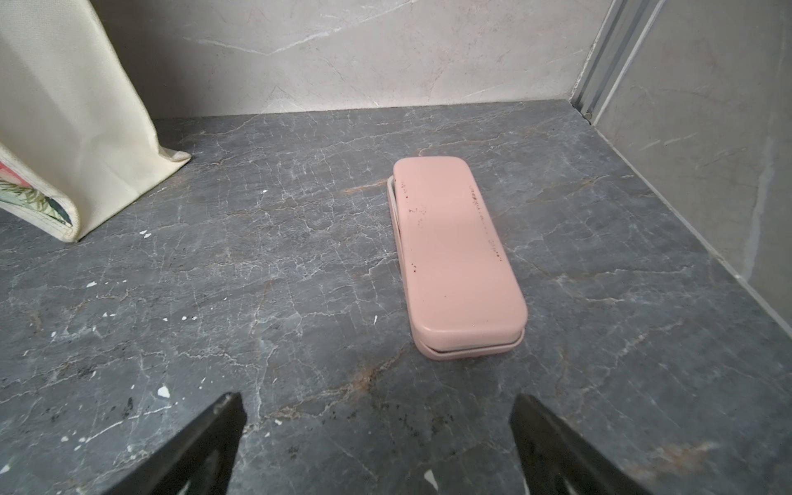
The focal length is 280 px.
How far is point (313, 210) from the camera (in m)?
0.26
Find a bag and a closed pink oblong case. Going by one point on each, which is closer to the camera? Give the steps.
Bag: at (63, 128), depth ~ 23.7 cm
Closed pink oblong case: at (453, 253), depth ~ 18.9 cm
Compare the depths: 18.9 < 23.7
Closer to the camera: closed pink oblong case
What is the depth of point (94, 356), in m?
0.18
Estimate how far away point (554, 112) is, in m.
0.36
